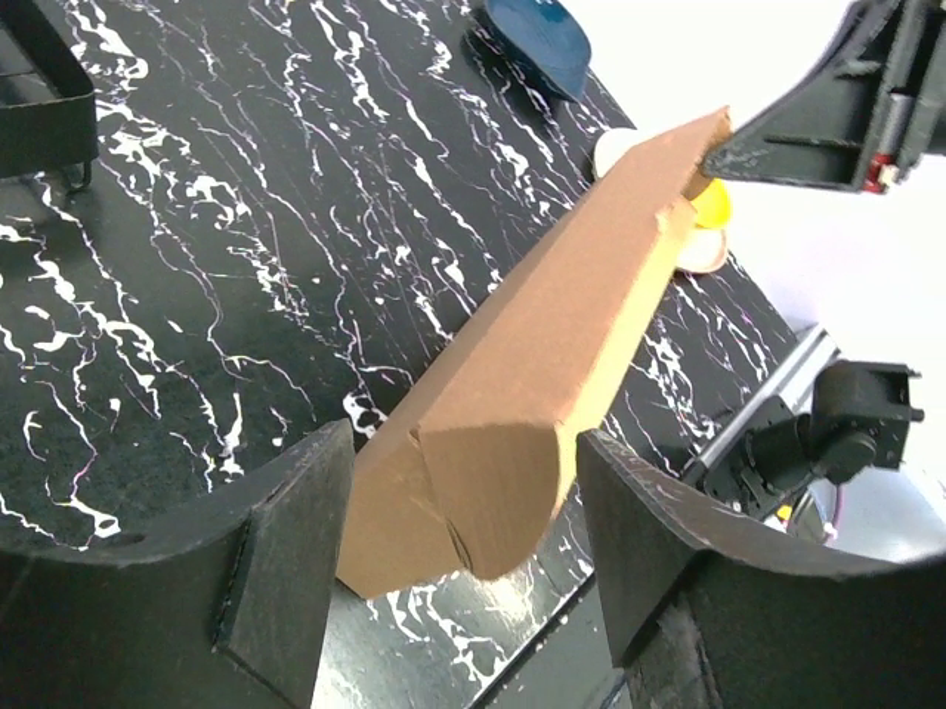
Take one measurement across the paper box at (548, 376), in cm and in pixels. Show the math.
True size ≈ 30.0 cm
Endpoints: (368, 597), (689, 205)
Apparent size = √((689 - 368)² + (597 - 205)²) = 507 px
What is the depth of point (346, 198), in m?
0.47
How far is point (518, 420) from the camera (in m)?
0.17
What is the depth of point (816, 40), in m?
0.66
